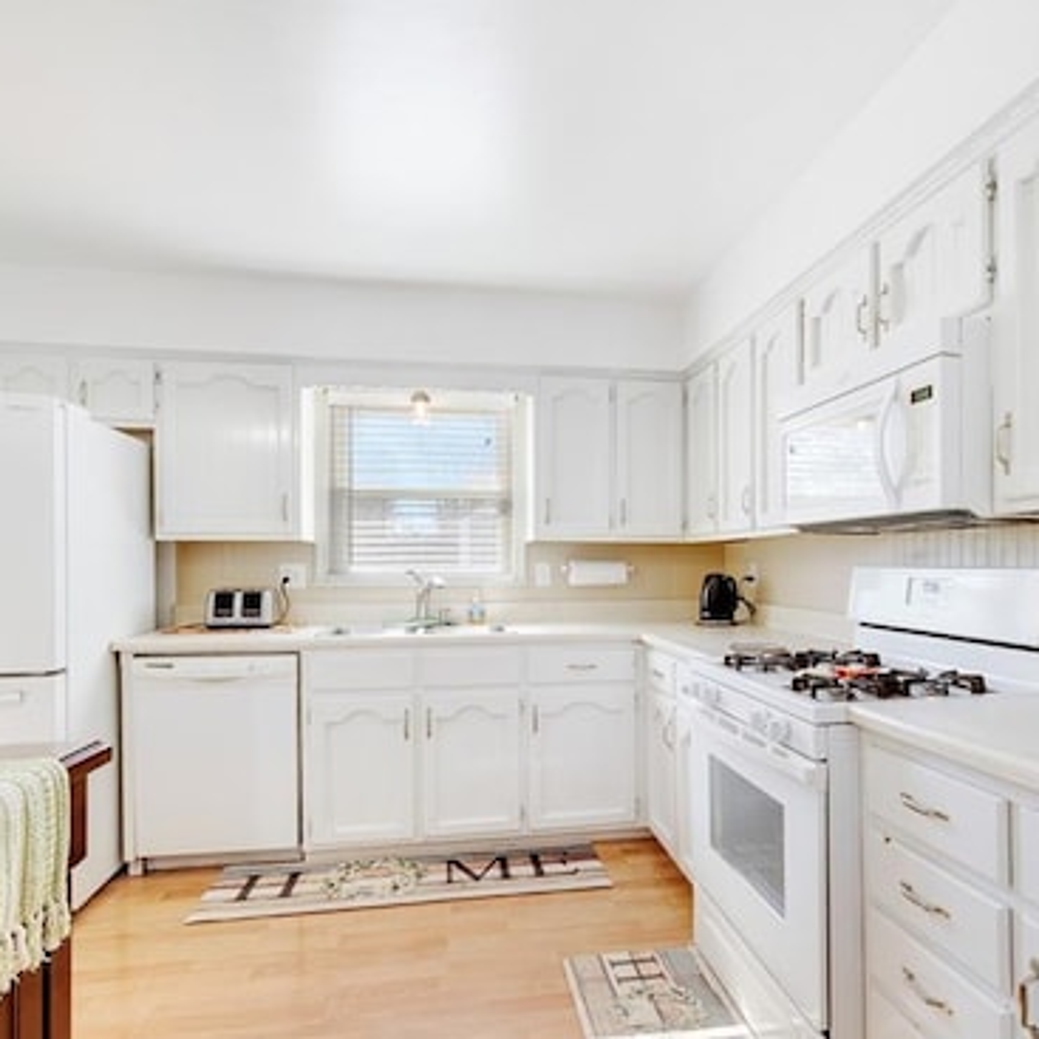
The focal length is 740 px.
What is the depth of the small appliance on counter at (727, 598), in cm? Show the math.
Edges: (698, 607), (756, 607)
True span: about 27.2 cm
Span in the image = 756 - 698 = 58 px
Depth = focal length * true span / span in the image = 740 * 27.2 / 58 = 347.0 cm
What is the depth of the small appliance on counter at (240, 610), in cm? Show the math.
Edges: (205, 607), (287, 607)
True span: about 37.4 cm
Span in the image = 287 - 205 = 82 px
Depth = focal length * true span / span in the image = 740 * 37.4 / 82 = 337.5 cm
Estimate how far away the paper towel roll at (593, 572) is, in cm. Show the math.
Edges: (565, 573), (630, 573)
True span: about 33.5 cm
Span in the image = 630 - 565 = 65 px
Depth = focal length * true span / span in the image = 740 * 33.5 / 65 = 381.4 cm
